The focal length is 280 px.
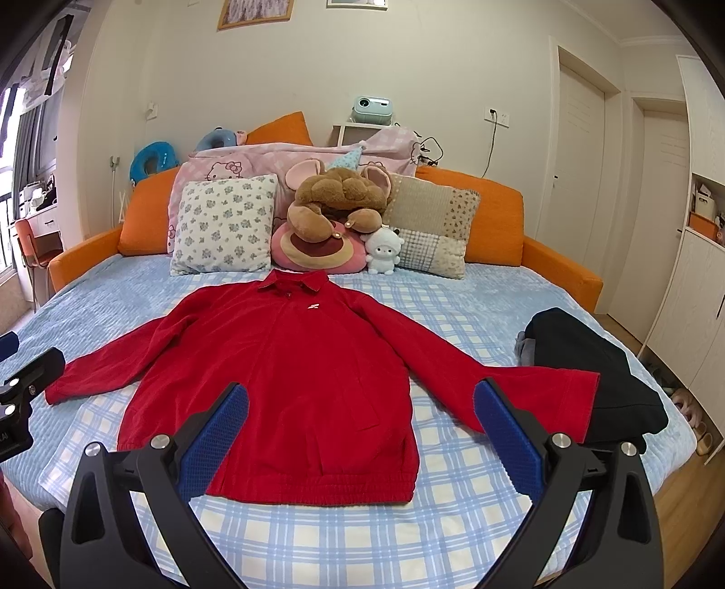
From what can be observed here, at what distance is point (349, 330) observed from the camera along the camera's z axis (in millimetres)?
569

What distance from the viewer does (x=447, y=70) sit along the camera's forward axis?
3.511 ft

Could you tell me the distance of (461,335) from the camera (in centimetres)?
61.7

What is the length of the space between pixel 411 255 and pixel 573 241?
155.6 centimetres

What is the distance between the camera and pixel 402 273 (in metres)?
1.028

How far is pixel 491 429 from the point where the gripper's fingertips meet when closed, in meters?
0.063

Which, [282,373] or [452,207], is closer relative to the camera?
[282,373]

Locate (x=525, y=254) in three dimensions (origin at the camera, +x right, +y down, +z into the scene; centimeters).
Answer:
(78.9, -22.5, 116.3)

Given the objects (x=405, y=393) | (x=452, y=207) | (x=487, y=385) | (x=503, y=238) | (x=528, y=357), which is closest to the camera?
(x=487, y=385)

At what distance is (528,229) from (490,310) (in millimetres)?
1101

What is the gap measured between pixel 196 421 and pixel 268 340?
0.481 m

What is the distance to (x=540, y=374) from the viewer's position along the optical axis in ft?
1.172

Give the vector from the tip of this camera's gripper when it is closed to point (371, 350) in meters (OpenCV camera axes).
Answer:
(0.017, 0.056, 0.381)

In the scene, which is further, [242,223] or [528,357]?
[242,223]

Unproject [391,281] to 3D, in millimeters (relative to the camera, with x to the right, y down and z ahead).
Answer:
(101, -66, 948)

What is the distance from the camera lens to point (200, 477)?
0.210 ft

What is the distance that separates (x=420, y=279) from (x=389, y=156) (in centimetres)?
57.7

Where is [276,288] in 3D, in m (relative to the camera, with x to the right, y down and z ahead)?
(-0.241, -0.035, 0.756)

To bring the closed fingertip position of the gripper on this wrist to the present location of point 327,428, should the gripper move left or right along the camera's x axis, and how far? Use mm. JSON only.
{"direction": "left", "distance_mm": 47}

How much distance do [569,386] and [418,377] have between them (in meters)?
0.262

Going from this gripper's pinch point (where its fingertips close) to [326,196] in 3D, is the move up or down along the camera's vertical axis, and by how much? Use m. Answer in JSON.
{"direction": "up", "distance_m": 0.381}

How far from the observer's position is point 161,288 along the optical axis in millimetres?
757

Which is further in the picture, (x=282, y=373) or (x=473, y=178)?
(x=473, y=178)

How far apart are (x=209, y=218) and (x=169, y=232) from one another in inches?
12.19

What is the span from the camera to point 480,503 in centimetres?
26.7

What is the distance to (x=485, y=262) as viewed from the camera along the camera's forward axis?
3.833ft

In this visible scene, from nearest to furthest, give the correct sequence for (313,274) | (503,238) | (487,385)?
(487,385) < (313,274) < (503,238)
